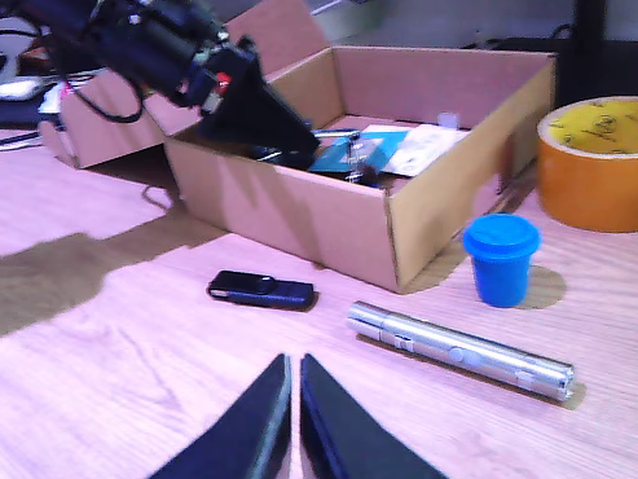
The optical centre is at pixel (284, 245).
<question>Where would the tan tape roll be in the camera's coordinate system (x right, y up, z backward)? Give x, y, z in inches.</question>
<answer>[7.1, 1.8, -12.9]</answer>
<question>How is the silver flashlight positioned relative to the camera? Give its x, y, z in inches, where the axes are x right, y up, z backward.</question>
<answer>[3.3, -1.9, -11.0]</answer>
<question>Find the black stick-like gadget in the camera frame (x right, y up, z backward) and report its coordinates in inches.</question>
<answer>[-0.5, -1.0, -14.2]</answer>
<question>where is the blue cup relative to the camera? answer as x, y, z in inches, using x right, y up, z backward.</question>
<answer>[4.2, -0.3, -11.6]</answer>
